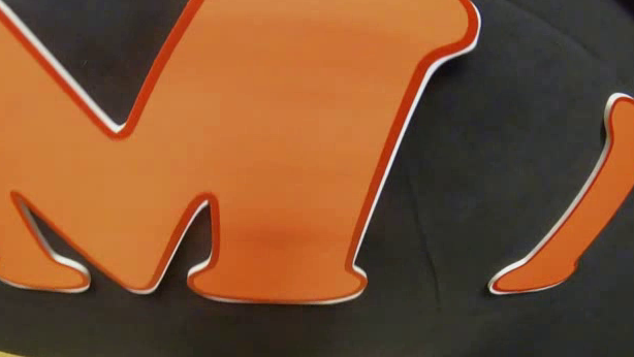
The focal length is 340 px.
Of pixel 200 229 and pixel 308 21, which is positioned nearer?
pixel 308 21

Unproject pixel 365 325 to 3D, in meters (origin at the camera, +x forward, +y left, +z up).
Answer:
(0.326, -0.059, -0.176)

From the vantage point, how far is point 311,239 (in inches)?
8.39

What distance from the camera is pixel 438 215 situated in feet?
0.739

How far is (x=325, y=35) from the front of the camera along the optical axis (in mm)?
140

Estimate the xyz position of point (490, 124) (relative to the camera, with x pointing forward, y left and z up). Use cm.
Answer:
(18.5, -10.9, 4.5)

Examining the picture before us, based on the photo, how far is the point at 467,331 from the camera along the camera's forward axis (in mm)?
392

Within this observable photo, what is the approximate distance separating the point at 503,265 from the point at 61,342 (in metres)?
0.576

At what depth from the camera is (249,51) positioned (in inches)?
5.45

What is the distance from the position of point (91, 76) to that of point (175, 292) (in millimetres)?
207

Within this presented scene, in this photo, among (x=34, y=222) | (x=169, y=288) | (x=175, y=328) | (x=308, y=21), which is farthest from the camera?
(x=175, y=328)

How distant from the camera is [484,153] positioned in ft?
0.648

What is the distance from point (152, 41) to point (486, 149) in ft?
0.648

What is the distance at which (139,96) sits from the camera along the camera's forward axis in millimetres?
139

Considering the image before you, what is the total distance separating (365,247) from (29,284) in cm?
30.1

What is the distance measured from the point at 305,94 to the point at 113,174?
114 millimetres

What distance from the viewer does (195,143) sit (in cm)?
16.0

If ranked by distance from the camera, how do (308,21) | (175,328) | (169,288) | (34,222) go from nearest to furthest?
(308,21)
(34,222)
(169,288)
(175,328)

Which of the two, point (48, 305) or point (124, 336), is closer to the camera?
point (48, 305)

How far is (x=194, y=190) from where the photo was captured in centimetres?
17.5

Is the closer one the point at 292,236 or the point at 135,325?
the point at 292,236

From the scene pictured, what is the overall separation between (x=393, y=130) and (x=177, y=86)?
0.110 meters

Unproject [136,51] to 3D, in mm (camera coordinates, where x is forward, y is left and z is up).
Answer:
(129, 76, 74)
